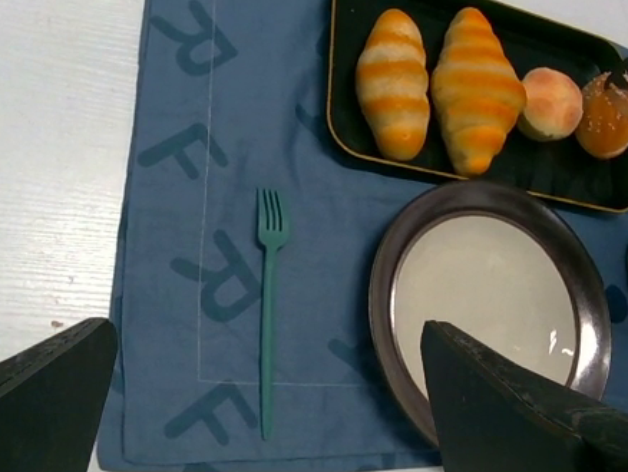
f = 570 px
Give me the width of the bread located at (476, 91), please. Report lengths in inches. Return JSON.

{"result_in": 2.7}

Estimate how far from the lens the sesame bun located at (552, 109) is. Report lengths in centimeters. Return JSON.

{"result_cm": 48.2}

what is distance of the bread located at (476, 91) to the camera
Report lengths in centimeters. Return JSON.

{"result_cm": 44.9}

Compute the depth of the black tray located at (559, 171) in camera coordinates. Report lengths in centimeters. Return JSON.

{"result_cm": 51.5}

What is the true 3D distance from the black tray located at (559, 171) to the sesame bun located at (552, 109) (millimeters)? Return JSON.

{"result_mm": 62}

